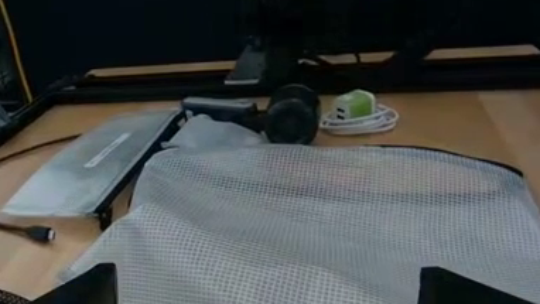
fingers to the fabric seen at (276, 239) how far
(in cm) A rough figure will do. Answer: approx 24cm
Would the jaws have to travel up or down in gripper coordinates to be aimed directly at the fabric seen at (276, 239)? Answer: down
